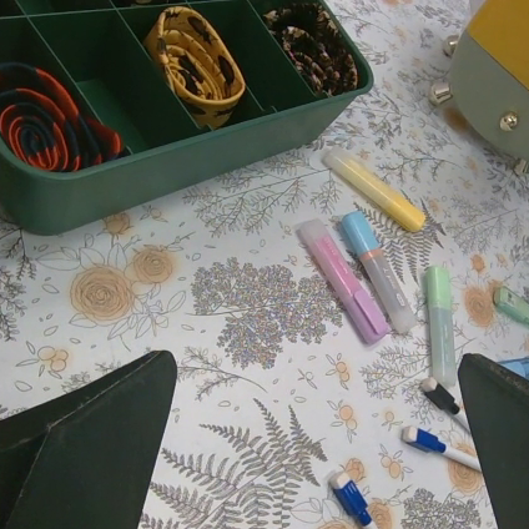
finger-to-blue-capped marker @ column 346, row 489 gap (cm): 23.1
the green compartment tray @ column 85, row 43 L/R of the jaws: left
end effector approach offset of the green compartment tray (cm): 27.0
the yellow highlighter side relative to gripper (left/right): right
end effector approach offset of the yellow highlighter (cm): 30.5
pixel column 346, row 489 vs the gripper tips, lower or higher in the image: lower
